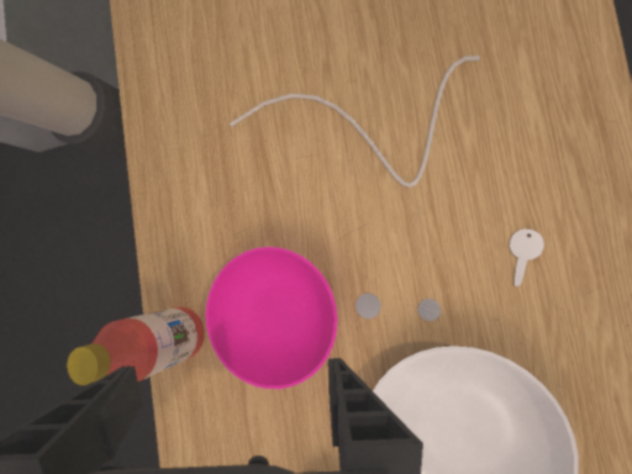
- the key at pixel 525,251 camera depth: 0.341 meters
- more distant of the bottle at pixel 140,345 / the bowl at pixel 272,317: The bowl
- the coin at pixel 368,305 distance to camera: 0.377 meters
